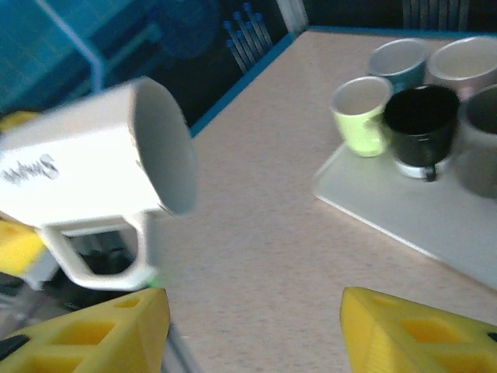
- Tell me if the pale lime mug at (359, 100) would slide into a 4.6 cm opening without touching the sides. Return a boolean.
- false
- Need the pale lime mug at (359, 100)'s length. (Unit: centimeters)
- approximately 11.5 cm
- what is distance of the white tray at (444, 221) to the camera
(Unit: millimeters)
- approximately 380 mm
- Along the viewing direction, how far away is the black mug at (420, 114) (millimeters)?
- approximately 404 mm
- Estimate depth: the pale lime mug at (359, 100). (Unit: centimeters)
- approximately 45.6 cm
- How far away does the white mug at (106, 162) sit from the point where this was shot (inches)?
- approximately 5.9 in
